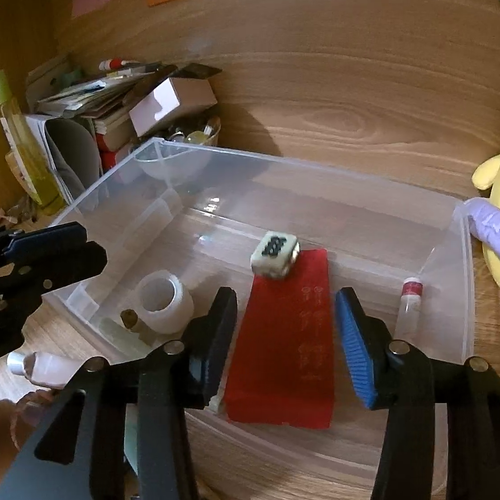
Would you mind estimating how wide the white mahjong tile near x=276, y=254 is?
Answer: 3.1 cm
From this vantage point, how far off is the white mahjong tile near x=276, y=254?
Answer: 19.8 cm
Please compute the straight-line distance between the small tube near x=409, y=302 and the red packet near x=289, y=346.
Answer: 8.7 cm
